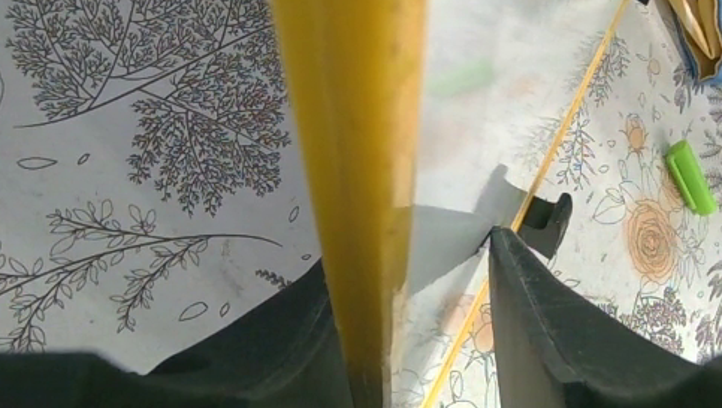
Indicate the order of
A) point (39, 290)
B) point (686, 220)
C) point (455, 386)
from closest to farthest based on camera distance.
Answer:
point (39, 290) < point (455, 386) < point (686, 220)

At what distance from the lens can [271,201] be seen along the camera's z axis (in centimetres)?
21.4

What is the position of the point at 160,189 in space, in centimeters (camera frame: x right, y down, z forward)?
(-5.8, -0.5, 19.8)

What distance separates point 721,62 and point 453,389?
0.796ft

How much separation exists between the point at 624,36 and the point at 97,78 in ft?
0.834

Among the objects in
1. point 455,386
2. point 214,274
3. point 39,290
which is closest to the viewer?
point 39,290

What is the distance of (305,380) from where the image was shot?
75mm

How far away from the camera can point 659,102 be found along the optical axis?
32.9 centimetres

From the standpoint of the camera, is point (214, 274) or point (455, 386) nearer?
point (214, 274)

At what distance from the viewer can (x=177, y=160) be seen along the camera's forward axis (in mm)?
202

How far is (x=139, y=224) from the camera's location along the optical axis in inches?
7.64

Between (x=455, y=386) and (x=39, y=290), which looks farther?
(x=455, y=386)

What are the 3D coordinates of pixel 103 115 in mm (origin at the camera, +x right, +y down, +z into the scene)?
(-73, -26, 193)

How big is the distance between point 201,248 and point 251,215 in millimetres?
19

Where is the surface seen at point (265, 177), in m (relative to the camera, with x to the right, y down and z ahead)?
(-0.030, -0.009, 0.215)

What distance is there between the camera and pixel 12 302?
17.8 centimetres

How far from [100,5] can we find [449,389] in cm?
17.2

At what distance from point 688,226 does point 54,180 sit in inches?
11.55

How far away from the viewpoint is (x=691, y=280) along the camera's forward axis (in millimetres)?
320

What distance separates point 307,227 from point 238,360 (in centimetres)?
14.3

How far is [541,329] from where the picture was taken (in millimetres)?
85

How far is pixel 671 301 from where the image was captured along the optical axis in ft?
1.017

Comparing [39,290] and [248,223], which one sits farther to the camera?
[248,223]
